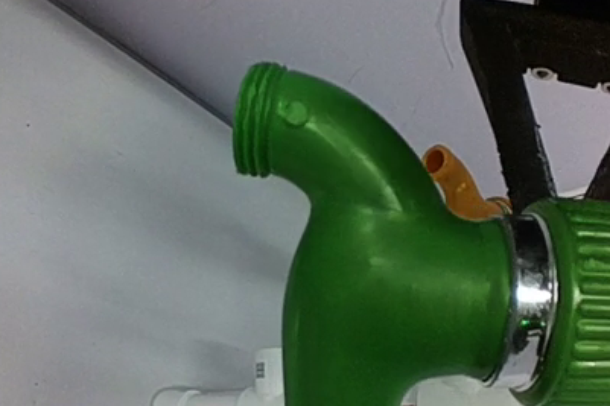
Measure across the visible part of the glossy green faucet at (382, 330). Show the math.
Actual size ≈ 3.6 cm
Opposite edges: (283, 338), (506, 322)
Apparent size = sqrt((506 - 283)^2 + (338 - 322)^2) = 224 px
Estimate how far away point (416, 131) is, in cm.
64.1
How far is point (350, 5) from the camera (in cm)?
47.1
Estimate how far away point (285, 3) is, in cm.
47.3
